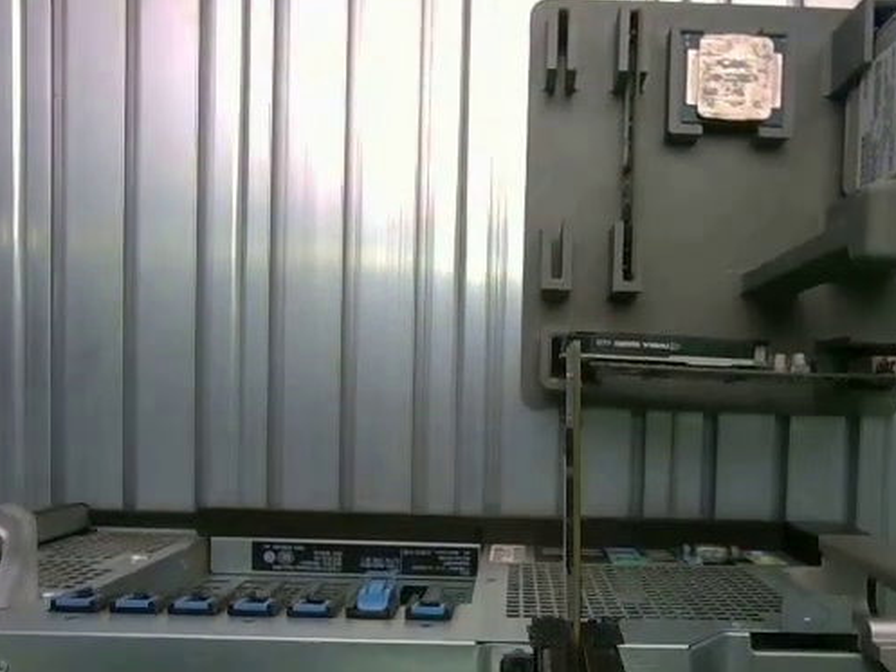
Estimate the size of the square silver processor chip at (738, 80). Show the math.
True size ~ 4.4 cm
Edge pixels: (738, 35), (738, 119)
Size in the image = 119 - 35 = 84 px
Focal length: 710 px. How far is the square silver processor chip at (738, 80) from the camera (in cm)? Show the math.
Depth = focal length * true size / size in the image = 710 * 4.4 / 84 = 37.2 cm
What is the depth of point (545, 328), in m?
0.344
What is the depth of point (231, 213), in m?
0.382
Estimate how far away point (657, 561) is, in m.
0.343
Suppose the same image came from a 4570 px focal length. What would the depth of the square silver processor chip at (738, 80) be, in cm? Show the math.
Depth = focal length * true size / size in the image = 4570 * 4.4 / 84 = 239.4 cm
